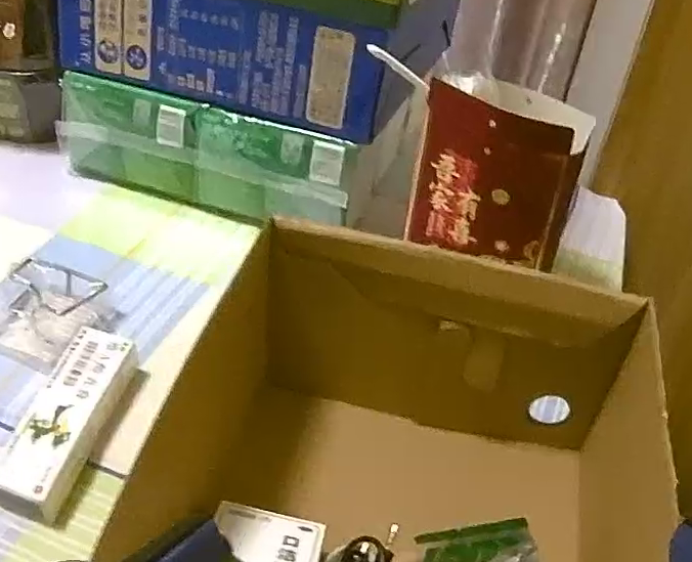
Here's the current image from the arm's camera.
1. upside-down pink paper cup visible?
no
